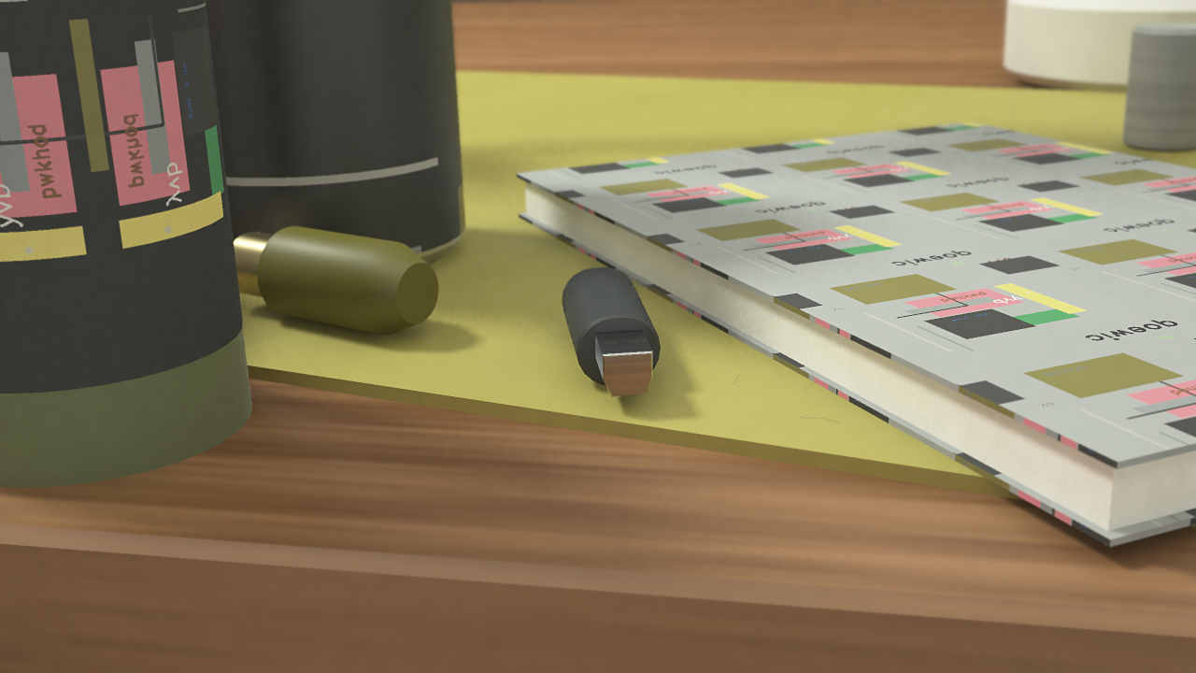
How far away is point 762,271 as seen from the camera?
0.25 meters

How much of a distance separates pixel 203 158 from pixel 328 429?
48mm

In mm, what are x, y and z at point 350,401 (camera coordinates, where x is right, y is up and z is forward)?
(-42, -11, 235)

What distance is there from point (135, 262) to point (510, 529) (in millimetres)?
68

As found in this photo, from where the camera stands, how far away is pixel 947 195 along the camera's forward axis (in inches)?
12.20

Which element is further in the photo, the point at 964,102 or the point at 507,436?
the point at 964,102

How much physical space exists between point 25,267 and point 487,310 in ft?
0.33

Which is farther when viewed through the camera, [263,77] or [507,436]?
[263,77]

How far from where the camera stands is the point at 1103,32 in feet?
1.70

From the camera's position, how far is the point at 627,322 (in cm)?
22.7

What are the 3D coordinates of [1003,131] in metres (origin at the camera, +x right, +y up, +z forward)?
(0.115, 0.058, 0.387)

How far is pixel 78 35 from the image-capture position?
188 millimetres

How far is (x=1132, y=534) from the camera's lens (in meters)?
0.17

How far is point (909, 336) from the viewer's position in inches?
8.46

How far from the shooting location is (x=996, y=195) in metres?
0.31

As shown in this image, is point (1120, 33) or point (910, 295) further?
point (1120, 33)
